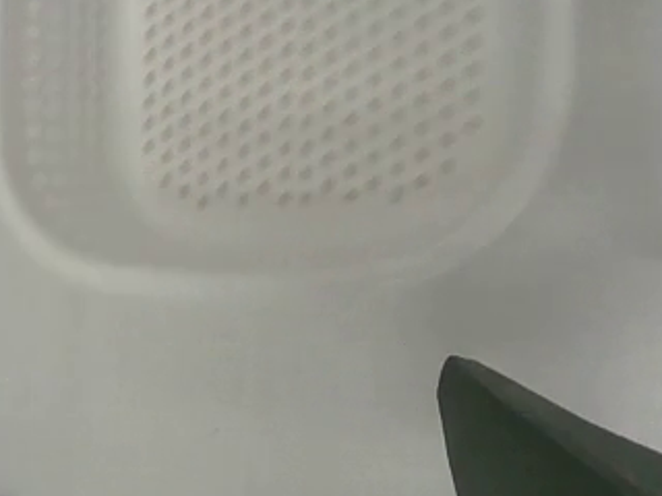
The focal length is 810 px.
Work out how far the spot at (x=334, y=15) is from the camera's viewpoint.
39.3 cm
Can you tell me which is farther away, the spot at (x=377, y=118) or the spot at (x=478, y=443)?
The spot at (x=377, y=118)
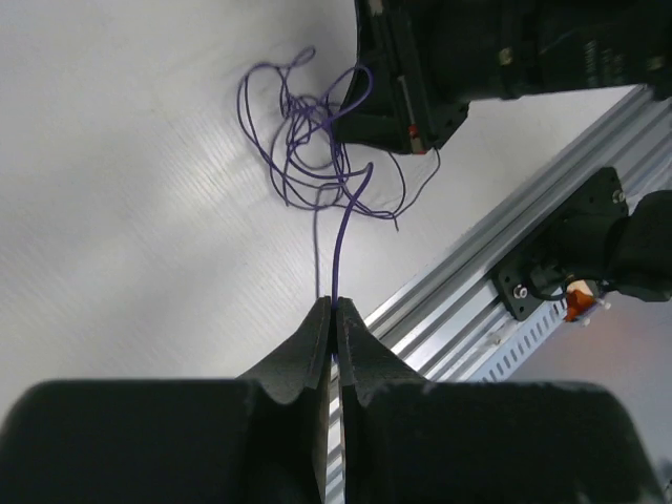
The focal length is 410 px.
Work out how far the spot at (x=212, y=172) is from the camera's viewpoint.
29.5 cm
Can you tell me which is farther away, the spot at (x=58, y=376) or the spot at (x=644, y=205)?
The spot at (x=644, y=205)
